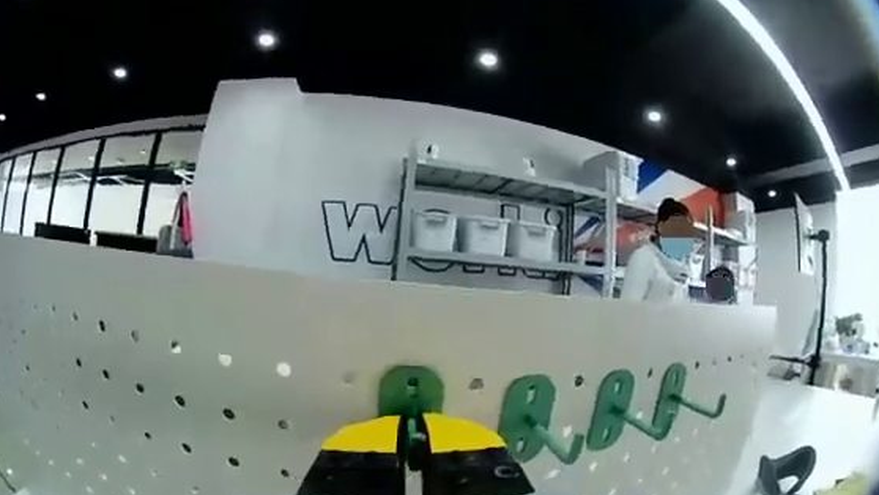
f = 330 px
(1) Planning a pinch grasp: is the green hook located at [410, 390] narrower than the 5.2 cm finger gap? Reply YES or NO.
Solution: YES
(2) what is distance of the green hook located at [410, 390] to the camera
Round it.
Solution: roughly 12 cm
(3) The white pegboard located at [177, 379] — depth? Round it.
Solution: roughly 11 cm
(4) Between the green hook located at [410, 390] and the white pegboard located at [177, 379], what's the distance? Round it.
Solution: roughly 10 cm
